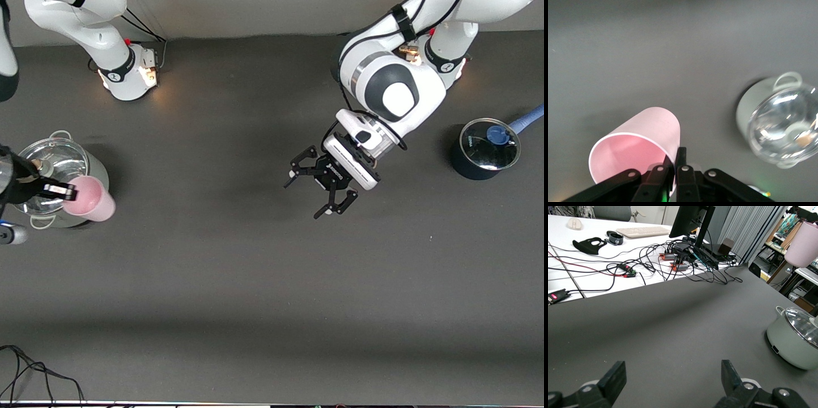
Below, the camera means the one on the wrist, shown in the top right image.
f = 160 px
Query: For this image, determine the depth of the pot at (778, 122). (Unit: metres)
Result: Approx. 0.552 m.
Query: For this image, determine the depth of the point at (548, 133). (Unit: metres)
Result: Approx. 0.628 m.
Query: For this image, determine the depth of the point at (673, 165). (Unit: metres)
Result: Approx. 0.131 m.
Query: For this image, determine the depth of the point at (662, 84). (Unit: metres)
Result: Approx. 0.552 m.
Query: For this image, determine the depth of the point at (615, 55). (Unit: metres)
Result: Approx. 0.522 m.
